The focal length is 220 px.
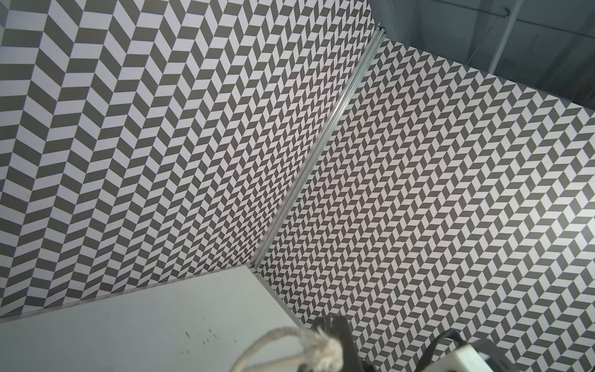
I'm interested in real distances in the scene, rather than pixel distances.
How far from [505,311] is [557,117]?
1.679 feet

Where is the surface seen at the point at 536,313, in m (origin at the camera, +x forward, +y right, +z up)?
(0.510, 0.635, -0.316)

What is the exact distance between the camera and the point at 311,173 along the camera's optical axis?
823 millimetres

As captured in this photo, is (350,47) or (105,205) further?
(350,47)

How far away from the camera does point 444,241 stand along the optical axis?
609 mm

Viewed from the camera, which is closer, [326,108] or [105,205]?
[105,205]

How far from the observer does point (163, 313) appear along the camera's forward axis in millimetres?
547

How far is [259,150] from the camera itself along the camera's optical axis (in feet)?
2.11

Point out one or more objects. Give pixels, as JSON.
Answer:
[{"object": "drawstring", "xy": [323, 351]}]

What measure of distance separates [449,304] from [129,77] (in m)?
0.90

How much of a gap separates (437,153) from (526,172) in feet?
0.73

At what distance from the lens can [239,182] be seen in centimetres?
64.9

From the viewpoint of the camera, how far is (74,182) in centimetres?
38.9

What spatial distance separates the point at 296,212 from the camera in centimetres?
84.2

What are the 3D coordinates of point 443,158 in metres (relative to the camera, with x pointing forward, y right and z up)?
(0.629, 0.446, 0.077)

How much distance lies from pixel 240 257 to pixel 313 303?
318 millimetres

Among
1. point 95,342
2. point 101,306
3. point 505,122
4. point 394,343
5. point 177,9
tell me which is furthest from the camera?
point 394,343

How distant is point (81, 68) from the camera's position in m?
0.33
